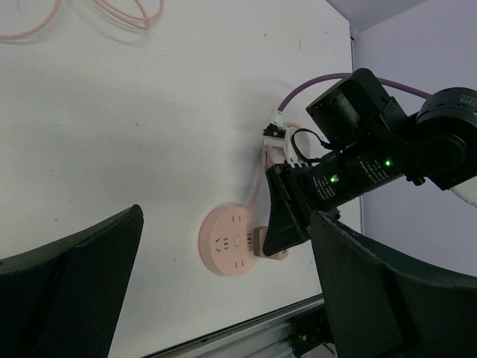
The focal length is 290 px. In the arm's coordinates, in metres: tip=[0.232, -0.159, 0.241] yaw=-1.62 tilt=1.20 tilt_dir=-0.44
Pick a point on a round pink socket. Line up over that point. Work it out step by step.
Round pink socket: at (226, 245)
Where the gripper would land: (84, 220)
Error right in the image ≈ 0.180 m
Error up in the image ≈ -0.030 m
Image right, in the arm's axes = (cos(yaw), sin(yaw)) = (cos(-1.62), sin(-1.62)) = (-0.049, -0.999)
Image up, in the arm's axes = (-sin(yaw), cos(yaw)) = (0.999, -0.049)
Move = error right · image right + error up · image up = 0.180 · (-0.049, -0.999) + (-0.030) · (0.999, -0.049) = (-0.039, -0.178) m
Target = tip + move = (0.232, -0.159) + (-0.039, -0.178) = (0.193, -0.337) m
Length of the move = √((-0.039)² + (-0.178)²) = 0.182 m
Already lined up (within 0.02 m)? 0.182 ≥ 0.02, so no
